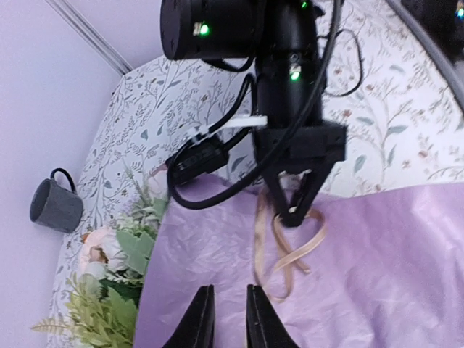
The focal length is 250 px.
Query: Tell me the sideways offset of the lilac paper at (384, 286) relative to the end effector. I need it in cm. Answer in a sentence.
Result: The off-center distance of the lilac paper at (384, 286) from the gripper centerline is 12.1 centimetres to the right.
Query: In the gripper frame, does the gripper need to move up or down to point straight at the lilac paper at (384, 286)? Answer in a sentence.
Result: In the gripper frame, the vertical direction toward the lilac paper at (384, 286) is down.
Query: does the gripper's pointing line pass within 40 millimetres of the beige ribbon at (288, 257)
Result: No
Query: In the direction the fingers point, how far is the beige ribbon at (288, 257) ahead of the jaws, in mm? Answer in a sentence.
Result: Along the tool axis, the beige ribbon at (288, 257) sits beyond the tool tip by 96 millimetres.
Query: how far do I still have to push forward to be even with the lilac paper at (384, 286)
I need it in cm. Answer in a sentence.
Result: To be level with the lilac paper at (384, 286), the gripper must still advance 3.7 centimetres.
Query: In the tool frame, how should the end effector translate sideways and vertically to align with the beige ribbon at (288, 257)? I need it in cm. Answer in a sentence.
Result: Aligning the claw with the beige ribbon at (288, 257) in the tool frame takes 5.3 centimetres to the right and 7.5 centimetres down.
